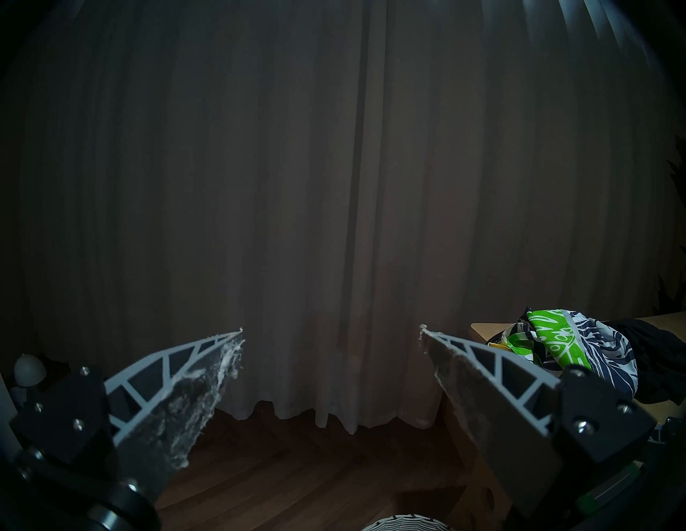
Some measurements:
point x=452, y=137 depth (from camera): 89.9 cm.
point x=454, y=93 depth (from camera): 86.6 cm.
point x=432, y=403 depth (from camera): 109.2 cm.
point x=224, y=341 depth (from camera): 9.2 cm.
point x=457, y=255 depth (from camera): 98.5 cm.
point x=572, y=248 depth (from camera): 100.3 cm.
